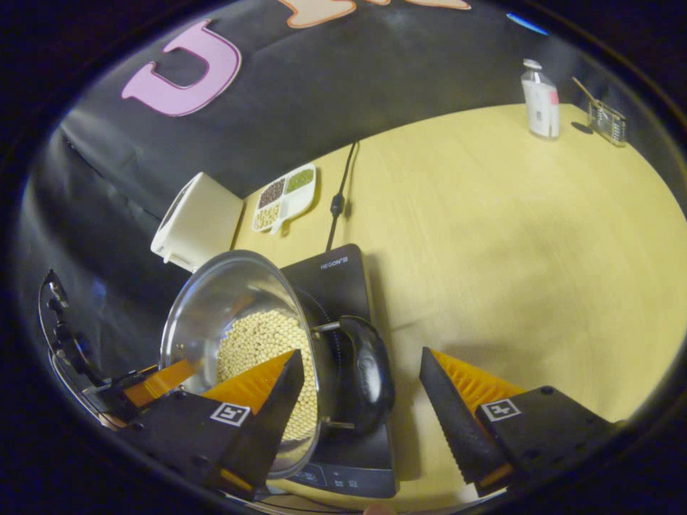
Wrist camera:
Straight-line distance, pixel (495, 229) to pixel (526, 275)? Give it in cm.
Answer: 7.4
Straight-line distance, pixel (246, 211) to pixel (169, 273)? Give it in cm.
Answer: 28.3
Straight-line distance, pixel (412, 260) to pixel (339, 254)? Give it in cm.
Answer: 8.7
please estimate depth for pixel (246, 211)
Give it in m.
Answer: 0.538
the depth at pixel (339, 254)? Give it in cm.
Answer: 25.2
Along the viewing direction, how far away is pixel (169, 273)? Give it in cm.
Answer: 47.6
